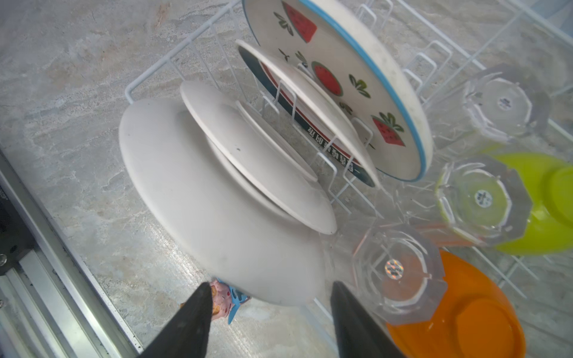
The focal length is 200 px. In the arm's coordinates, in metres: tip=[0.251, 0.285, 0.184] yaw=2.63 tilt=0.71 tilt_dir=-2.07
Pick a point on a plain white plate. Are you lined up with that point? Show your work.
Plain white plate: pixel (255, 248)
Spot straight below the gripper: (268, 288)
Error right in the picture ≈ -0.007 m
Error up in the picture ≈ 0.019 m
Picture right, in the arm's axes = (cos(yaw), sin(yaw)) = (cos(2.63), sin(2.63)) = (-0.872, 0.490)
Picture up, in the arm's axes = (-sin(yaw), cos(yaw)) = (-0.490, -0.872)
Move = error right × picture right + error up × picture up = -0.007 × (-0.872, 0.490) + 0.019 × (-0.490, -0.872) = (-0.003, -0.020) m
Goal = tip + move = (0.251, 0.285) + (-0.003, -0.020) = (0.248, 0.265) m
Distance to move = √((-0.003)² + (-0.020)²) = 0.02022 m
Lined up (within 0.02 m)? 0.02022 ≥ 0.02, so no
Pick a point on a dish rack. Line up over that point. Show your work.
Dish rack: pixel (436, 63)
Spot straight below the gripper: (268, 288)
Error right in the picture ≈ 0.255 m
Error up in the picture ≈ 0.259 m
Picture right, in the arm's axes = (cos(yaw), sin(yaw)) = (cos(2.63), sin(2.63)) = (-0.872, 0.490)
Picture up, in the arm's axes = (-sin(yaw), cos(yaw)) = (-0.490, -0.872)
Move = error right × picture right + error up × picture up = 0.255 × (-0.872, 0.490) + 0.259 × (-0.490, -0.872) = (-0.349, -0.101) m
Goal = tip + move = (0.251, 0.285) + (-0.349, -0.101) = (-0.098, 0.184) m
Distance to move = √((-0.349)² + (-0.101)²) = 0.363 m
Lined up before the move (within 0.02 m)? 0.363 ≥ 0.02, so no
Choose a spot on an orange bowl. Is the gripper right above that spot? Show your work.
Orange bowl: pixel (472, 327)
Spot straight below the gripper: (268, 288)
Error right in the picture ≈ 0.168 m
Error up in the picture ≈ -0.046 m
Picture right, in the arm's axes = (cos(yaw), sin(yaw)) = (cos(2.63), sin(2.63)) = (-0.872, 0.490)
Picture up, in the arm's axes = (-sin(yaw), cos(yaw)) = (-0.490, -0.872)
Move = error right × picture right + error up × picture up = 0.168 × (-0.872, 0.490) + (-0.046) × (-0.490, -0.872) = (-0.124, 0.122) m
Goal = tip + move = (0.251, 0.285) + (-0.124, 0.122) = (0.127, 0.407) m
Distance to move = √((-0.124)² + 0.122²) = 0.174 m
Lined up (within 0.02 m)? 0.174 ≥ 0.02, so no
